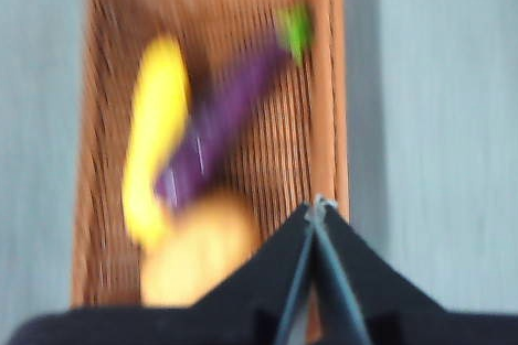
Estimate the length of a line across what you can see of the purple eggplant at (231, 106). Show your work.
Actual size ≈ 17.2 cm
Edges: (163, 199), (304, 9)
Size in the image = √((304 − 163)² + (199 − 9)²) = 237 px
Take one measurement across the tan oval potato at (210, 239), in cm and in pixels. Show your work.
Actual size ≈ 8.9 cm
Edges: (141, 298), (249, 207)
Size in the image = √((249 − 141)² + (298 − 207)²) = 141 px
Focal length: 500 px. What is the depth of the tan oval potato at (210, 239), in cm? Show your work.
Distance from the camera = focal length × actual size / size in the image = 500 × 8.9 / 141 = 31.6 cm
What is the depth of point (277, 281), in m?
0.087
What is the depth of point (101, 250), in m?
0.338
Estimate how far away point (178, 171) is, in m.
0.317
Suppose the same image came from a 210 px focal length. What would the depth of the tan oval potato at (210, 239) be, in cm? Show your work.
Distance from the camera = focal length × actual size / size in the image = 210 × 8.9 / 141 = 13.3 cm
